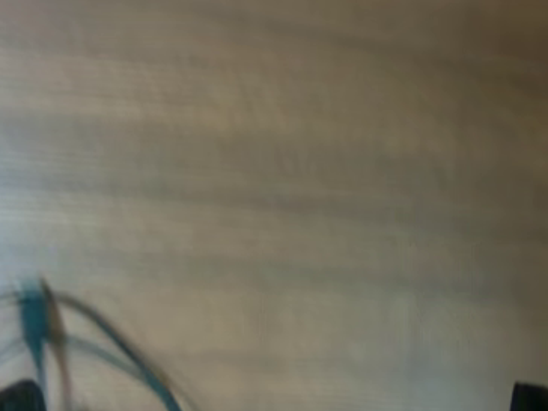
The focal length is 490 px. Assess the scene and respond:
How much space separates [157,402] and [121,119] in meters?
0.182

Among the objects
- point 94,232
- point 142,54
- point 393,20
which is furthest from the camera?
point 393,20

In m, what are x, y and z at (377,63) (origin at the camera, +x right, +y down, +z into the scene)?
(0.076, -0.104, 0.361)

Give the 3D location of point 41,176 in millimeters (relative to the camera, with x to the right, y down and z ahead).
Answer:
(-146, -18, 310)

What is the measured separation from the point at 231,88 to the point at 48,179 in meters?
0.133

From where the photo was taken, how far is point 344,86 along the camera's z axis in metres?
0.354

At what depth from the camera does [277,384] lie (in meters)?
0.310

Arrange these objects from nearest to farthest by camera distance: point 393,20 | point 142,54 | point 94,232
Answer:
point 94,232 → point 142,54 → point 393,20

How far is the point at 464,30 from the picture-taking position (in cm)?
37.8

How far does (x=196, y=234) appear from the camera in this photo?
31.8 centimetres

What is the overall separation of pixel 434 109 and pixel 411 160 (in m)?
0.045

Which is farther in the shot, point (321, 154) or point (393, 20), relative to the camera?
point (393, 20)

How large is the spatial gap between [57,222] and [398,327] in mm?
233

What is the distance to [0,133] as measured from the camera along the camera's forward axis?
310mm

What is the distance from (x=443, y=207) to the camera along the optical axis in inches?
13.77

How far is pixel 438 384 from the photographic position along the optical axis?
0.326 m

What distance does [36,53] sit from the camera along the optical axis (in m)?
0.323

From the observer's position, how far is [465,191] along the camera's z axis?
0.355 m

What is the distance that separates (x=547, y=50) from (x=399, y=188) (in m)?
0.175

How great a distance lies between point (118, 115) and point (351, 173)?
16.2 cm

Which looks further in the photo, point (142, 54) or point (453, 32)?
point (453, 32)

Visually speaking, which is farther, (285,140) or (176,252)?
(285,140)

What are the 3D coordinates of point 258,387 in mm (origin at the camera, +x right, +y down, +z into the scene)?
(-10, 117, 307)
